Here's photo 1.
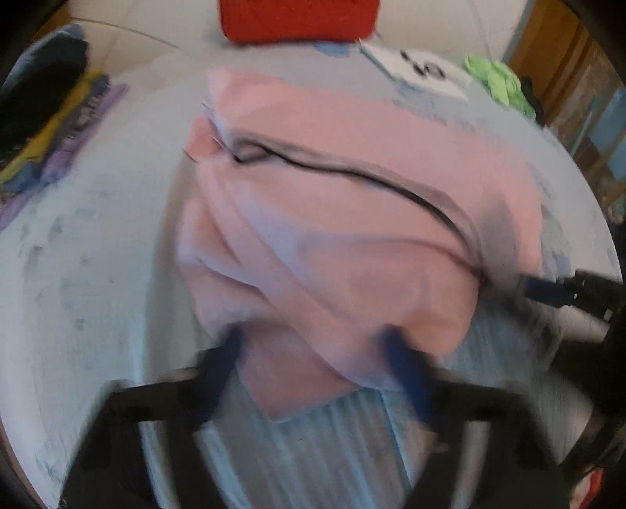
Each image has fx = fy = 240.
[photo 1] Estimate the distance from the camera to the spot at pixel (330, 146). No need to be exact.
6 inches.
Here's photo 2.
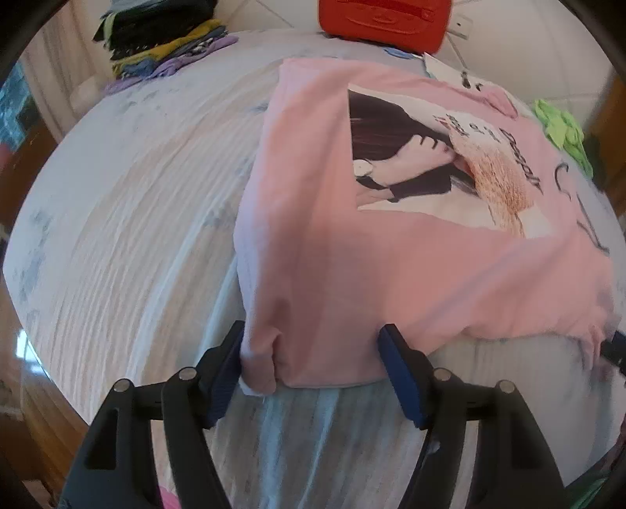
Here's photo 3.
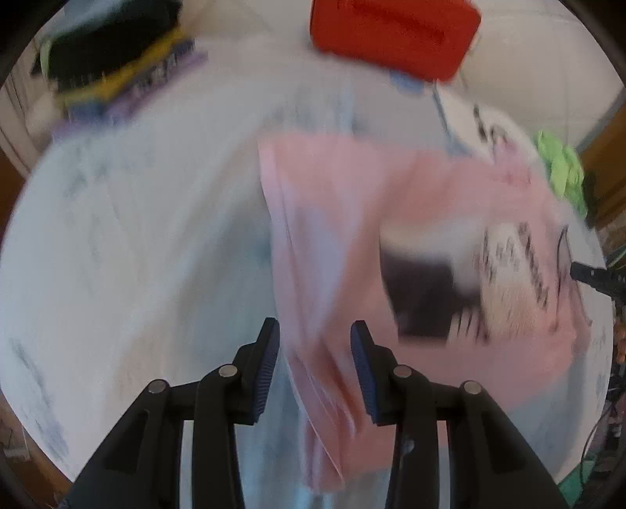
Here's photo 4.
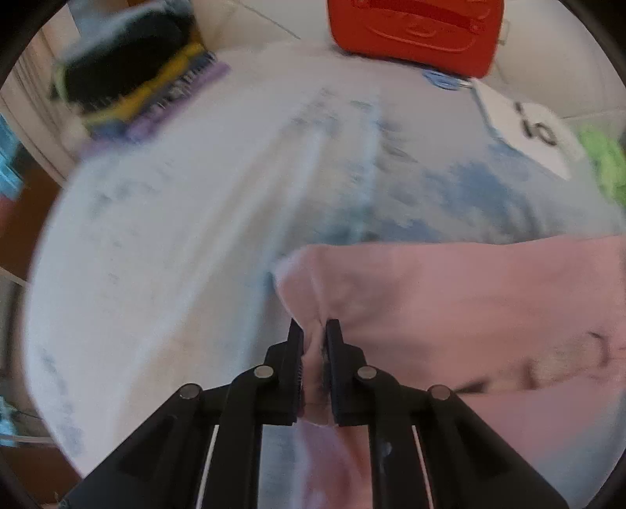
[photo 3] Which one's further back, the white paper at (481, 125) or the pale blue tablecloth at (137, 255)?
The white paper.
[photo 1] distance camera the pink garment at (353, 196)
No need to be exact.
5 inches.
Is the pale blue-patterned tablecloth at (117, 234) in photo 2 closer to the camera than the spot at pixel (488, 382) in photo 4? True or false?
False.
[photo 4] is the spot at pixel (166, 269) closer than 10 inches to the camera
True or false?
True.
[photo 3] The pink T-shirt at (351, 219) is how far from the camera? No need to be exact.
7 inches.
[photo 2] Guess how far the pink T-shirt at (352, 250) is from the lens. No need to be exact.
5 inches.
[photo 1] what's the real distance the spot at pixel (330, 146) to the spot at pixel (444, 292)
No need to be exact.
4 inches.
